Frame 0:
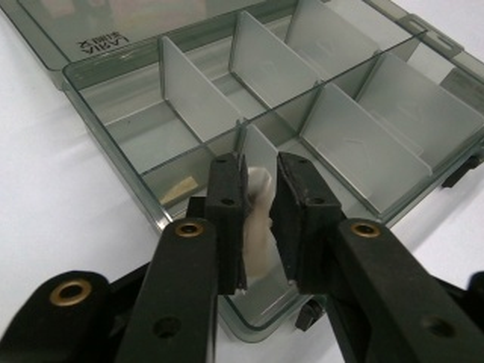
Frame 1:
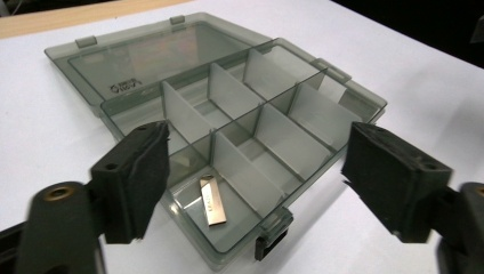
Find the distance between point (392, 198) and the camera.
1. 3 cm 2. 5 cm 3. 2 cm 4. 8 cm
4.
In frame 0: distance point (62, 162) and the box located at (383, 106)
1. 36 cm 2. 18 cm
2.
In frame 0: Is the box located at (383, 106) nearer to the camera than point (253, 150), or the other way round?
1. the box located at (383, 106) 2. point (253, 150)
2.
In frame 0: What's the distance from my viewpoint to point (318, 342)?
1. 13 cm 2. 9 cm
1.
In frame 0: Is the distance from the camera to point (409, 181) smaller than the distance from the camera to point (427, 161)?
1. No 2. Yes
2.
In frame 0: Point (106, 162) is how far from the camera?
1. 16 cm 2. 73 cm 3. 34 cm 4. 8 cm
1.
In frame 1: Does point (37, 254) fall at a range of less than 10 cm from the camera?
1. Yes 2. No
1.
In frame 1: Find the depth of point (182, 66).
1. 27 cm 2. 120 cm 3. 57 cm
1.
